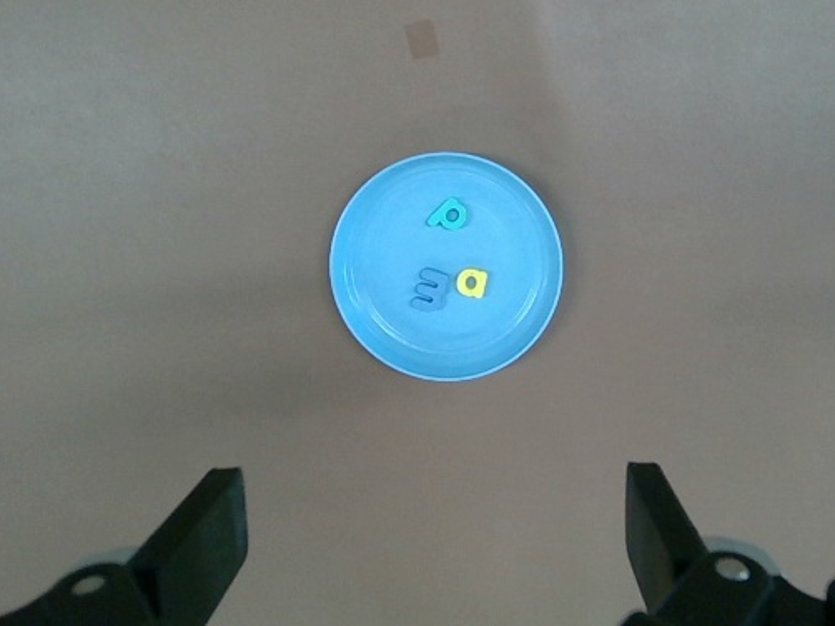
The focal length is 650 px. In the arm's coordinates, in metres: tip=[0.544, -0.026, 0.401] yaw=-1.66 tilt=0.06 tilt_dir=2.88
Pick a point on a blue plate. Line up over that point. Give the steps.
Blue plate: pixel (446, 252)
Where the gripper would land: (472, 235)
Gap right in the image ≈ -0.023 m
Gap up in the image ≈ -0.013 m
Image right, in the arm's axes = (cos(yaw), sin(yaw)) = (cos(-1.66), sin(-1.66)) = (-0.089, -0.996)
Image up, in the arm's axes = (-sin(yaw), cos(yaw)) = (0.996, -0.089)
Move = gap right · image right + gap up · image up = -0.023 · (-0.089, -0.996) + (-0.013) · (0.996, -0.089) = (-0.011, 0.024) m
New position = tip + move = (0.544, -0.026) + (-0.011, 0.024) = (0.533, -0.002) m
Length of the move = √((-0.011)² + 0.024²) = 0.026 m
Lined up before moving (within 0.02 m)? 0.026 ≥ 0.02, so no
